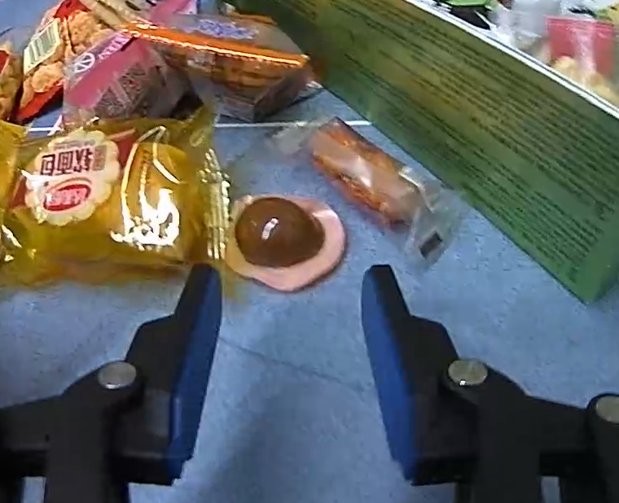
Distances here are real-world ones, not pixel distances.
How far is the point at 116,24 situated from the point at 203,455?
0.19 meters

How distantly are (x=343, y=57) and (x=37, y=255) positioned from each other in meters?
0.14

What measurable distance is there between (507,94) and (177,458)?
11.5 centimetres

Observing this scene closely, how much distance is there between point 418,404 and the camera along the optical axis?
8.0cm

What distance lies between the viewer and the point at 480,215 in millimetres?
171

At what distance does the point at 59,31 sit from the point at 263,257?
0.18 metres

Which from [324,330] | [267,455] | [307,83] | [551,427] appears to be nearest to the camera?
[551,427]

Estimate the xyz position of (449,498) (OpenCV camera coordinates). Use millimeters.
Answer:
(38, 69, 121)

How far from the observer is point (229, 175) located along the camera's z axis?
0.20 meters

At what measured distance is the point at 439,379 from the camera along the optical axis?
0.08 m

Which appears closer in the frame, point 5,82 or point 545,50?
point 545,50

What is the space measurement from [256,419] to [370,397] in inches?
1.32

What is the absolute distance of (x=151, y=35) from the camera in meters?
0.17

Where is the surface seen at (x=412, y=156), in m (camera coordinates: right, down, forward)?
(0.040, -0.036, 0.190)

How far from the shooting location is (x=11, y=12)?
0.35 metres

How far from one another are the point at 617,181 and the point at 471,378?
0.06 m

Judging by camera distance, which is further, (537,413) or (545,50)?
(545,50)

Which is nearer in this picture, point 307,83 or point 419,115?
point 419,115

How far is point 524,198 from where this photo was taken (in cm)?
14.3

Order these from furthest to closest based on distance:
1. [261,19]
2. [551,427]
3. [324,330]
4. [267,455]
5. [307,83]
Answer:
[307,83]
[261,19]
[324,330]
[267,455]
[551,427]

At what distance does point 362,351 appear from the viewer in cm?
15.1

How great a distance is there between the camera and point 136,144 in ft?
0.52

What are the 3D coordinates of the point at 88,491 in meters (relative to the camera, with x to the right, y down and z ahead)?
(-0.029, 0.034, 0.058)
